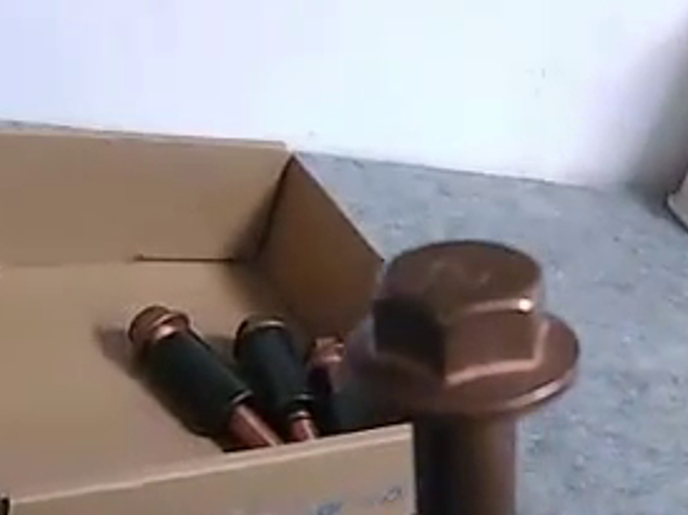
Prompt: What's the spatial distance between pixel <601, 121> and pixel <460, 164>, in centimeters?
Response: about 8.7 cm

Prompt: How much is the distance from pixel <325, 327> to pixel <332, 116>, in centimeters?
Response: about 17.0 cm

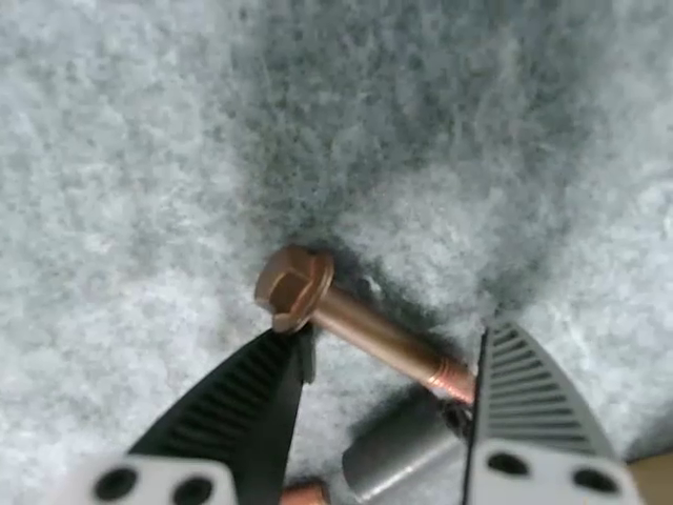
Prompt: What's the spatial distance between pixel <186, 54> and pixel <47, 28>, in centimeters?
Response: about 2.5 cm

Prompt: How much is the distance from pixel <276, 461> to pixel <320, 462>, in centimeters?
Response: about 3.8 cm

